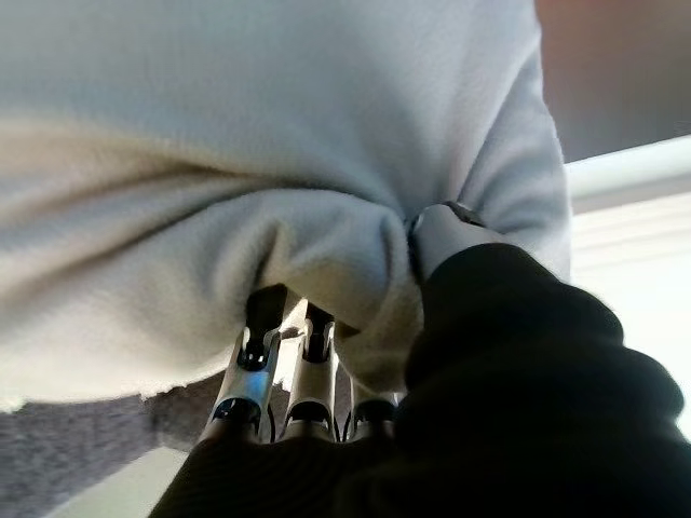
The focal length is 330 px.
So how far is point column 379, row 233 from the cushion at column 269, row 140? 0.035 metres.
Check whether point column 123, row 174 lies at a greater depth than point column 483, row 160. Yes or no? No.
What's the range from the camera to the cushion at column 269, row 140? 0.078 metres.
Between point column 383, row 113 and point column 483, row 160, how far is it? 0.036 metres.
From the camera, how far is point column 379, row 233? 0.083 metres.
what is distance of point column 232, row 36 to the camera 0.073 metres.
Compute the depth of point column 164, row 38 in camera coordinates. 0.070 metres.
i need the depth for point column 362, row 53 0.084 metres.
